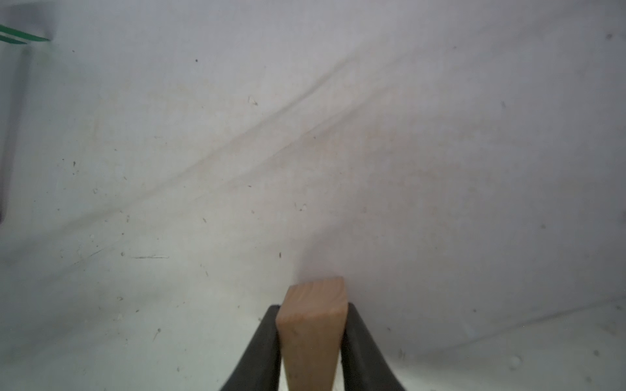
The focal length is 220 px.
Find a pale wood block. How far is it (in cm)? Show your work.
Pixel: (311, 315)
Edge pixels: (278, 334), (343, 334)
Span in the image = 343 - 278 = 65 px
True span: about 2.3 cm
Distance from the camera = focal length * true span / span in the image = 220 * 2.3 / 65 = 7.8 cm
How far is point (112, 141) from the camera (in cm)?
14.9
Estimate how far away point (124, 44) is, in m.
0.151
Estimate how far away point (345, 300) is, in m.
0.085
